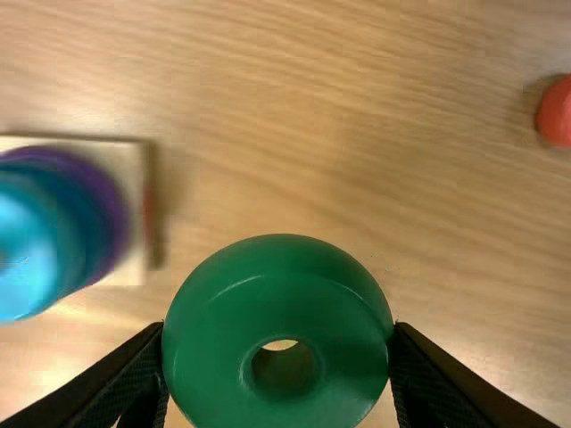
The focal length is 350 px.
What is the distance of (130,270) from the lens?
19.8cm

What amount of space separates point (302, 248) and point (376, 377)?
38 mm

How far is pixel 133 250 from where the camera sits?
19.6cm

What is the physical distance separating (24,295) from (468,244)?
0.811ft

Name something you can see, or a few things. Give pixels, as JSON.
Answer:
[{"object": "dark green ring", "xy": [284, 308]}, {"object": "red-orange ring", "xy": [558, 111]}]

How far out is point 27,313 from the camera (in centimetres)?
13.7

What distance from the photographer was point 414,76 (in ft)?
0.647

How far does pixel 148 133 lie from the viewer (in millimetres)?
198

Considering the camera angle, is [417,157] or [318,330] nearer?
[318,330]

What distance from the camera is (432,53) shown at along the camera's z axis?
0.636 feet

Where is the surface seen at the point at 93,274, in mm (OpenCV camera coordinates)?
(-91, 29, 168)

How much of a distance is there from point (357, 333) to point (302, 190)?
13.7cm

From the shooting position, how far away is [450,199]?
8.68 inches

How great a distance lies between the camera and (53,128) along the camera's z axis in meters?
0.194

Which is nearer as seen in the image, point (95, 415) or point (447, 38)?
point (95, 415)

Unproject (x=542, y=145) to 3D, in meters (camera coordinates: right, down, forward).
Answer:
(0.164, -0.044, 0.214)

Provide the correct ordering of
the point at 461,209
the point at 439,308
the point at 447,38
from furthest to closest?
the point at 439,308
the point at 461,209
the point at 447,38

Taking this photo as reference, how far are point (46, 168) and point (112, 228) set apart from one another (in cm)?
4.0
